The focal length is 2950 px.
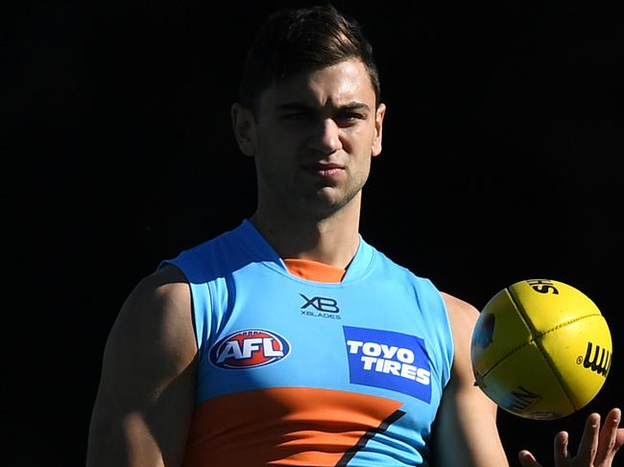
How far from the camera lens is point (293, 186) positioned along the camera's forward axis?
28.8 ft

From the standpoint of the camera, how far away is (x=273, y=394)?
324 inches

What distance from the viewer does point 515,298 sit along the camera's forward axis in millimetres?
8109

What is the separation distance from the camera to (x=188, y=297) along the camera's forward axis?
27.4 feet

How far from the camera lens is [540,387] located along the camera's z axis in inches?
313

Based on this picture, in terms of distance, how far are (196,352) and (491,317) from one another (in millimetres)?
835

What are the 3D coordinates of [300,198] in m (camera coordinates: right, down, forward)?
(-0.04, -0.10, 8.80)

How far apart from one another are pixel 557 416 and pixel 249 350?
89cm

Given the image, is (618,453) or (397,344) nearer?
(397,344)

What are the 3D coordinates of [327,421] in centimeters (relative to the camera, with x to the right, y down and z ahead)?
(4, 53, 831)

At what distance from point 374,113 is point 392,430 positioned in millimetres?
1156

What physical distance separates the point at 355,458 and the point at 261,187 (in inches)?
43.8

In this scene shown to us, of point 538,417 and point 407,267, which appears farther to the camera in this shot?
point 407,267

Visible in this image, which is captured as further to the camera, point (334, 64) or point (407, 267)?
point (407, 267)

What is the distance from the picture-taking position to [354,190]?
29.2 ft

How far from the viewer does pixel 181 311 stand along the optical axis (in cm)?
829

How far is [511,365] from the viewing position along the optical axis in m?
7.94

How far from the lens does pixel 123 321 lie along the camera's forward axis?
8344 mm

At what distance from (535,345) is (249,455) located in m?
0.87

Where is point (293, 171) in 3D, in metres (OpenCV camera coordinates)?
(-0.06, -0.18, 8.74)

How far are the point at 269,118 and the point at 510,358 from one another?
1333 millimetres
